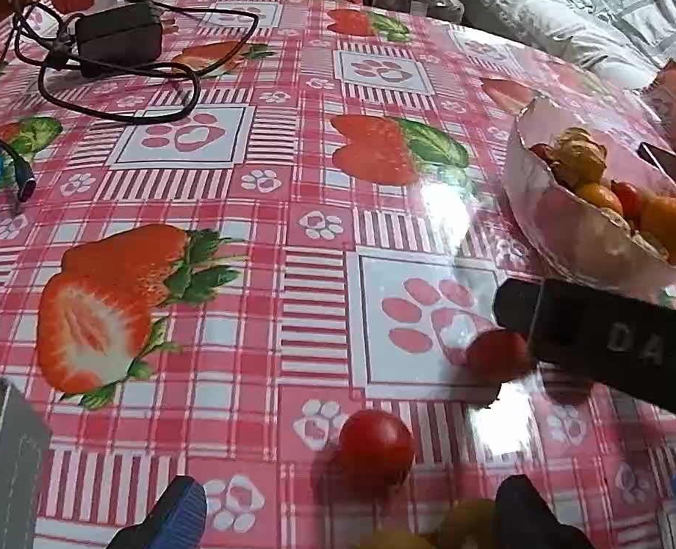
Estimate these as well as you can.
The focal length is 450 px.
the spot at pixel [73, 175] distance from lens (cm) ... 21
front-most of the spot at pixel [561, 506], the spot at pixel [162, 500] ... spot at pixel [162, 500]
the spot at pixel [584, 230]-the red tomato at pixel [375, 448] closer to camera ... red tomato at pixel [375, 448]
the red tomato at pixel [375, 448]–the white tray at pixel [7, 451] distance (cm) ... 11
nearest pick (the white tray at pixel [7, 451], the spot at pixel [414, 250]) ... white tray at pixel [7, 451]
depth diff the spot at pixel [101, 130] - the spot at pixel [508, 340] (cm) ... 8
